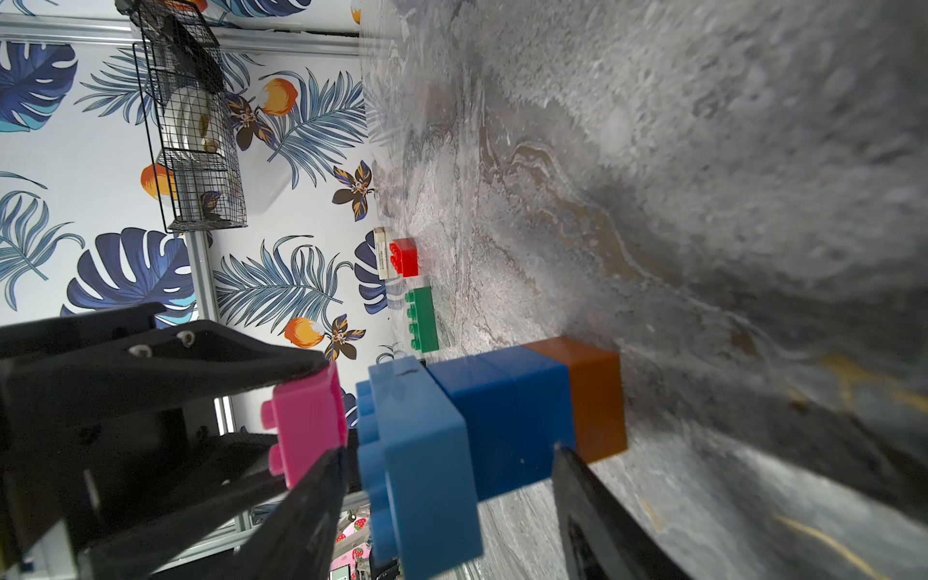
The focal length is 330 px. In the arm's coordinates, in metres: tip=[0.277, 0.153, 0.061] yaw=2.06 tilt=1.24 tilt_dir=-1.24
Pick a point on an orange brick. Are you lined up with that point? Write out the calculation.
Orange brick: at (595, 397)
Where the gripper would land if lowered straight down: (611, 422)
Gap right in the image ≈ 0.002 m
Gap up in the image ≈ 0.015 m
Image right, in the arm's axes = (cos(yaw), sin(yaw)) = (cos(2.06), sin(2.06)) = (-0.470, 0.883)
Image up, in the arm's axes = (-sin(yaw), cos(yaw)) = (-0.883, -0.470)
Move = gap right × image right + gap up × image up = 0.002 × (-0.470, 0.883) + 0.015 × (-0.883, -0.470) = (-0.014, -0.005) m
Goal = tip + move = (0.277, 0.153) + (-0.014, -0.005) = (0.263, 0.148) m
Distance to move = √((-0.014)² + (-0.005)²) = 0.015 m
Lined up (within 0.02 m)? 0.015 < 0.02, so yes
